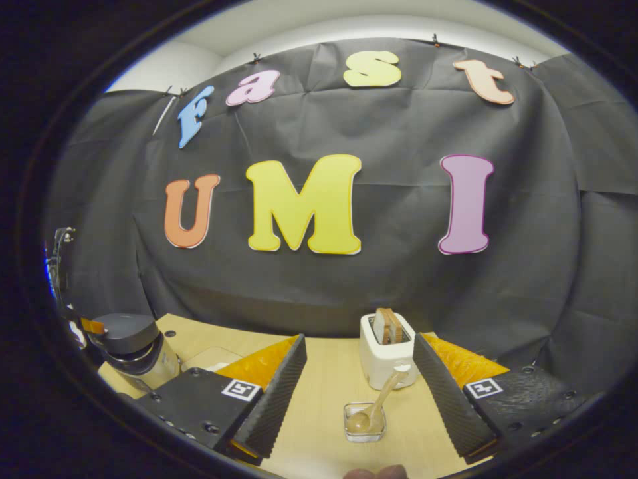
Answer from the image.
Locate the white toaster and estimate the distance from the camera (cm). Answer: (386, 352), 38.3 cm
How far away does the wooden spoon at (381, 400) sit from the point where this was shot? [cm] Use a full sentence. Answer: The camera sees the wooden spoon at (381, 400) at a depth of 29.0 cm.
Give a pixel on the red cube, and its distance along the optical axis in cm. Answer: I don't see a red cube.
